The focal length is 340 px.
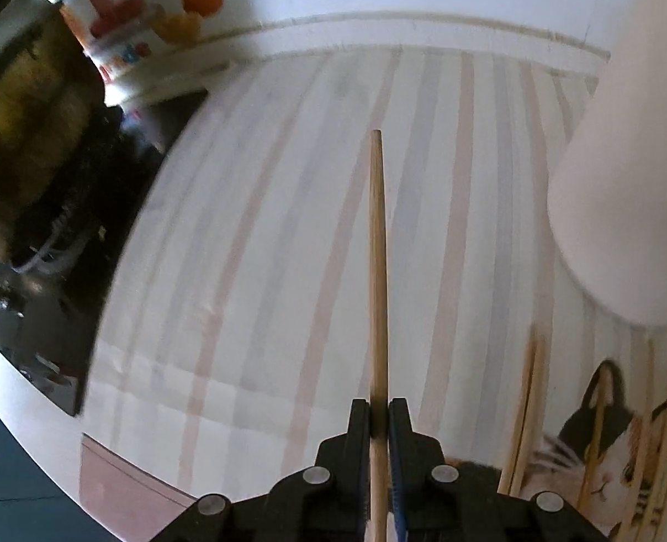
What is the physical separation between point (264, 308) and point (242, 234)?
2.68 inches

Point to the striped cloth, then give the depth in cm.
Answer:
(274, 253), 25.3 cm

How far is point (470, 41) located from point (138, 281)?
1.376 feet

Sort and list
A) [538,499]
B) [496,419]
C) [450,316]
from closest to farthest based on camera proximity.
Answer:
1. [538,499]
2. [496,419]
3. [450,316]

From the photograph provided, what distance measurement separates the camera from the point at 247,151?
305 mm

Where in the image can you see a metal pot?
(4, 165)

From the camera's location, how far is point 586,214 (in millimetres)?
154

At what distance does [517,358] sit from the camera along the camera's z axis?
18.7cm

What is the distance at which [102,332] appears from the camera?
0.266 meters

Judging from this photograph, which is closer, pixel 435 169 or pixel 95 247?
pixel 435 169

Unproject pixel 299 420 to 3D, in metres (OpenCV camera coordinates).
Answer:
(-0.024, 0.095, 0.202)

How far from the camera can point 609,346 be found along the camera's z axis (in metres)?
0.173

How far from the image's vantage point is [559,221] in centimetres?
18.4

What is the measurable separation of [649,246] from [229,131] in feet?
1.195

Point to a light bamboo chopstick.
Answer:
(377, 275)

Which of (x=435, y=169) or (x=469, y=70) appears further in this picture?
(x=469, y=70)

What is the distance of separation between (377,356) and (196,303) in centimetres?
18.8

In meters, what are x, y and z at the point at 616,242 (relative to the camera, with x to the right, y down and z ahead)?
(0.152, -0.022, 0.137)

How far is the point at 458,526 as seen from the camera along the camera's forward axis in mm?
52

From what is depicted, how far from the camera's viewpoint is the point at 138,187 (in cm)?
32.7
